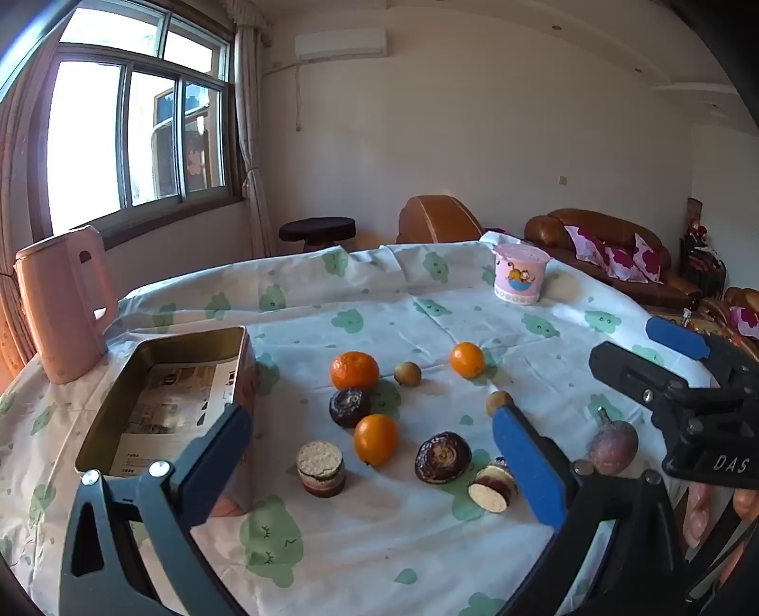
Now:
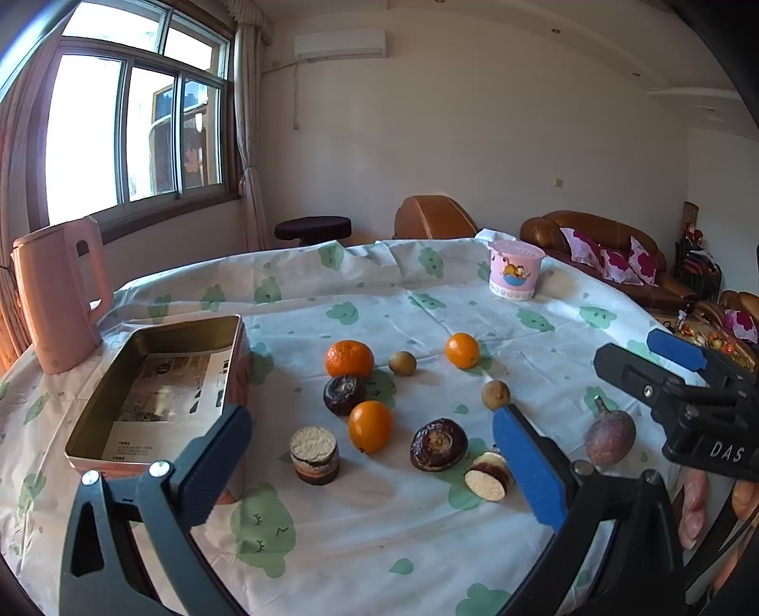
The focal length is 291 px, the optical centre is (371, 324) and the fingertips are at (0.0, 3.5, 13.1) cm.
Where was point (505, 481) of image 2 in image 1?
[507, 494]
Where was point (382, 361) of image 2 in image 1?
[387, 371]
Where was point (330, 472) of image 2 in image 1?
[336, 485]
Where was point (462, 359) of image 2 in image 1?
[467, 368]
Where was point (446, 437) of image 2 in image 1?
[450, 450]
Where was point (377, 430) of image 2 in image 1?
[383, 442]
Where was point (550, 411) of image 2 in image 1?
[554, 420]
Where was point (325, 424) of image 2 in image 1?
[331, 438]
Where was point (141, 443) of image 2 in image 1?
[149, 456]
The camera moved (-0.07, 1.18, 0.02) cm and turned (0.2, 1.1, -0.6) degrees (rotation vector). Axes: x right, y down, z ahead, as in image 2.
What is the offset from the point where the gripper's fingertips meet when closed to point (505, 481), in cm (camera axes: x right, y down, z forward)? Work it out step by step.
Match in image 1: (507, 494)
Lens distortion: too large to triangulate
Estimated depth ~ 14.7 cm
Right of the camera ~ 8.3 cm
Down from the camera ~ 9.8 cm
Offset = (right, down, depth) - fingertips = (8.3, 9.8, 14.7) - (0.0, 3.5, 13.1) = (8.3, 6.3, 1.6) cm
Would closing now pinch that exact spot? no
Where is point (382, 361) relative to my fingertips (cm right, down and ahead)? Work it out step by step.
Match in image 1: (387, 371)
Lens distortion: small
Corrected for the turn = (387, 371) rotated by (-0.2, -1.1, 0.6) degrees = (381, 372)
Shift in y = 372 - 361 = 11 px
Pixels from centre = 372 - 324 = 48 px
Depth = (focal length * move down - pixels from centre * move ahead) / shift = (291 * 1.18 - 48 * 0.02) / 11 = (343.38 - 0.96) / 11 = 342.42 / 11 = 31.1 cm
Right of the camera = (x - centre x) * depth / focal length = (382 - 371) * 31.1 / 291 = 1.2 cm
Down from the camera = (y - centre y) * depth / focal length = (361 - 324) * 31.1 / 291 = 4.0 cm
Offset = (right, down, depth) - fingertips = (1.2, 4.0, 31.1) - (0.0, 3.5, 13.1) = (1.2, 0.5, 18.0) cm
Would closing now pinch that exact spot? no
